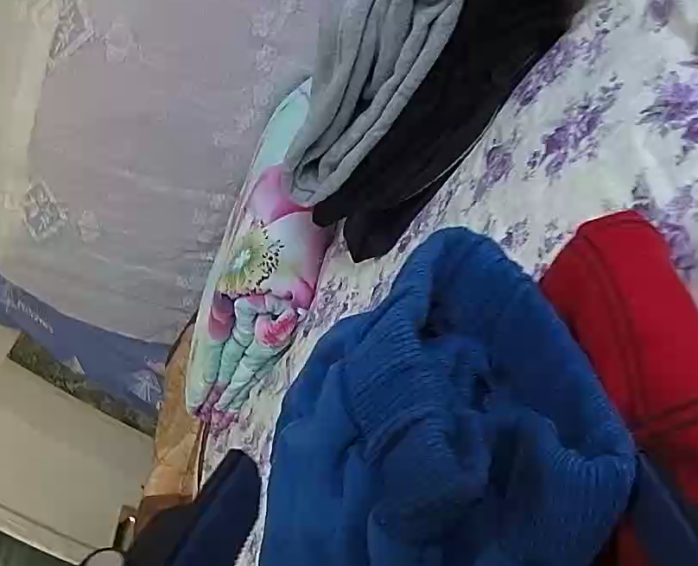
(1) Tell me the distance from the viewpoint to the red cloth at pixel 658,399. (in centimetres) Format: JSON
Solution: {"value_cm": 10.2}
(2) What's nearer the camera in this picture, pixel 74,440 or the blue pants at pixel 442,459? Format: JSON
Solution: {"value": "blue pants at pixel 442,459"}
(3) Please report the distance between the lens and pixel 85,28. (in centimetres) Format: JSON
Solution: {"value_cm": 77.8}
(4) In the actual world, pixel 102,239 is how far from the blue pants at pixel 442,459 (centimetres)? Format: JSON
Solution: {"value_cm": 117.1}
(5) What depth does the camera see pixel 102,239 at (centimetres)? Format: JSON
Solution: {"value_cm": 111.0}
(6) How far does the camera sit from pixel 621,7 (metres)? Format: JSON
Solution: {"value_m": 0.254}
